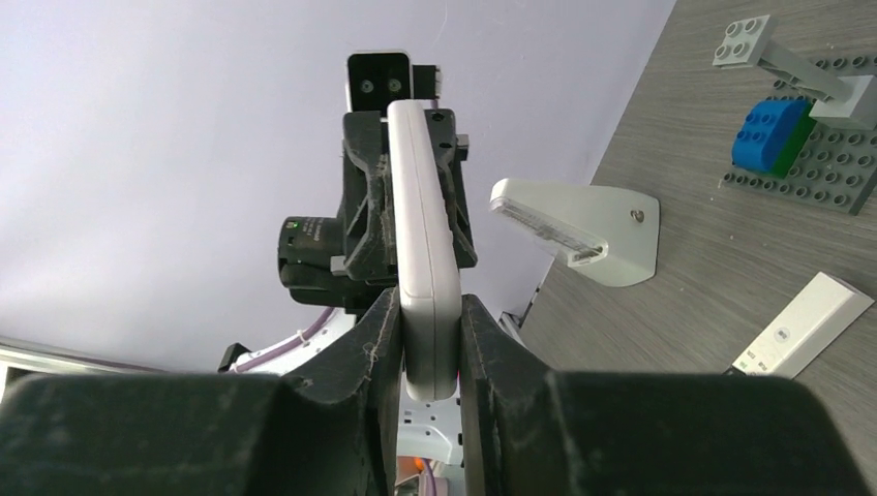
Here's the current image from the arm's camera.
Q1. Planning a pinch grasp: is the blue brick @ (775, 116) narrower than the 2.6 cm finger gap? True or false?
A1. false

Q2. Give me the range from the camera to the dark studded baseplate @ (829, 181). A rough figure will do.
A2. about 36 cm

